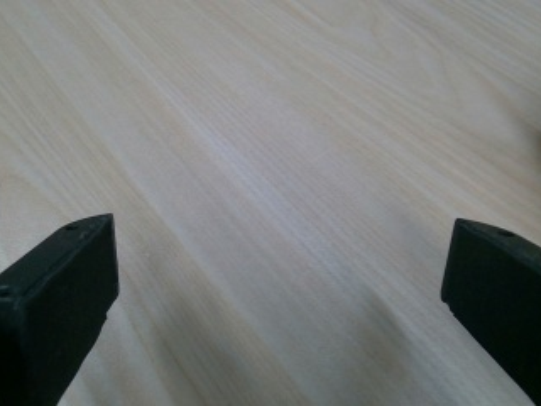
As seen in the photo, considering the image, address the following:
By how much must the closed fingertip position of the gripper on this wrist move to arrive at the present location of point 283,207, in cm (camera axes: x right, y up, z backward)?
(0.4, 0.5, -2.0)

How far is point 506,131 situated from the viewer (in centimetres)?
15.9

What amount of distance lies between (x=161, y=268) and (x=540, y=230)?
0.436 feet

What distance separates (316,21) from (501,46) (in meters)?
0.089

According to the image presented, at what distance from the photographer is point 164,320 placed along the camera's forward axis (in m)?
0.111

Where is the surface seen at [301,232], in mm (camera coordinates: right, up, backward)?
(10, -10, -129)

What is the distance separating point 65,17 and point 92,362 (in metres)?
0.163

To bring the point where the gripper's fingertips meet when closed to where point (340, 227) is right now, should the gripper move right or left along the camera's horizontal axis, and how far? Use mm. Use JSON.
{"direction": "right", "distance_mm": 24}

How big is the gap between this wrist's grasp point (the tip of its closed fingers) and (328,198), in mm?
33

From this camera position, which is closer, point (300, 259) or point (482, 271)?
point (482, 271)

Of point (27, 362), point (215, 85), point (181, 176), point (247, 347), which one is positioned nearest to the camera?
point (27, 362)

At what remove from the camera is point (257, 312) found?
0.115m

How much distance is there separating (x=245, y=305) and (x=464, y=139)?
0.363 feet

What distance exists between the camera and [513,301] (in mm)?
73

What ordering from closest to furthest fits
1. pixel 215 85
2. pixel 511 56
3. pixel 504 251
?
pixel 504 251, pixel 215 85, pixel 511 56

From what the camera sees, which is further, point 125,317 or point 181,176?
point 181,176

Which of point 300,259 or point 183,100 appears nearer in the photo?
point 300,259

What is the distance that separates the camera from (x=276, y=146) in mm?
146

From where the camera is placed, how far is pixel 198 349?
10.8 centimetres

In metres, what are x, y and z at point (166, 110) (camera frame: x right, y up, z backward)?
(-0.044, 0.039, -0.150)

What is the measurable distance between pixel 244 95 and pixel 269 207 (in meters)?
0.055

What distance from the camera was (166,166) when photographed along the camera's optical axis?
0.451 ft

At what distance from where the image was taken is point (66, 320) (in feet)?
0.216

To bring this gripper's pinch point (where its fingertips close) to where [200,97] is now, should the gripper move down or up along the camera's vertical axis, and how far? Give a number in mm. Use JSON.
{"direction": "up", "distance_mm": 52}

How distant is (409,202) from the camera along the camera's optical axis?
0.454 ft

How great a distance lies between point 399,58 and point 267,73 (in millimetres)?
63

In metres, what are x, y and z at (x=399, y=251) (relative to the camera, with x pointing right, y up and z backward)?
(0.044, -0.016, -0.129)
